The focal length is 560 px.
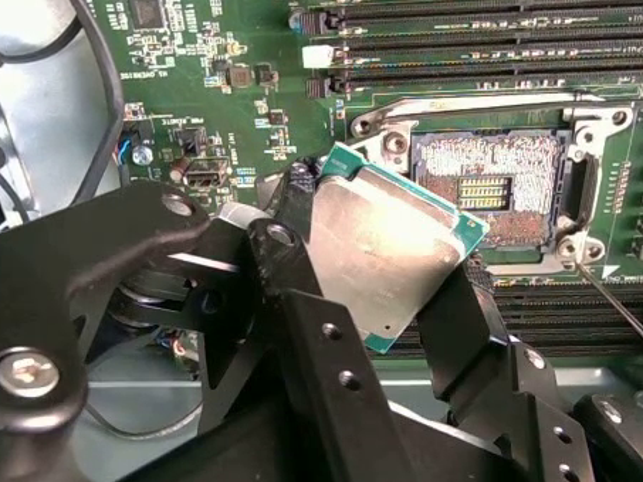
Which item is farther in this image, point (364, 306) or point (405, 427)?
point (364, 306)

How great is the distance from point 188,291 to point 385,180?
0.059m

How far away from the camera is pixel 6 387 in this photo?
0.061 meters

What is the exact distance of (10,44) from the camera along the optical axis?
21.7cm

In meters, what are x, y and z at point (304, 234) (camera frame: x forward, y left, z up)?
(0.127, 0.004, 0.001)

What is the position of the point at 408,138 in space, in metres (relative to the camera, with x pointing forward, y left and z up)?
(0.209, -0.032, 0.038)

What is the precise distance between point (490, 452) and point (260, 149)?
158mm

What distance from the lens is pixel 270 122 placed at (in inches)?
8.48

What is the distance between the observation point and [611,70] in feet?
0.644

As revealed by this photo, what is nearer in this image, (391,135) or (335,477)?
(335,477)

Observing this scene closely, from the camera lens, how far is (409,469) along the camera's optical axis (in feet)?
0.222

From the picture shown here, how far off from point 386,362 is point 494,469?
181 mm

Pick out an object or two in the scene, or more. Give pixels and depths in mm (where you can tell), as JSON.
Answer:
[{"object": "cpu", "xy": [385, 236], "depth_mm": 141}, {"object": "thin wire lever", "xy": [640, 328]}]

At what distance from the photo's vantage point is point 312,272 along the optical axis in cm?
11.0

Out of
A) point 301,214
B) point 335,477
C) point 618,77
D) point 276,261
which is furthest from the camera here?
point 618,77

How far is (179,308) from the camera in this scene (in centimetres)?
11.1

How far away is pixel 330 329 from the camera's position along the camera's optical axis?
89mm

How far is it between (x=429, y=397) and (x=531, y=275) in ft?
0.235
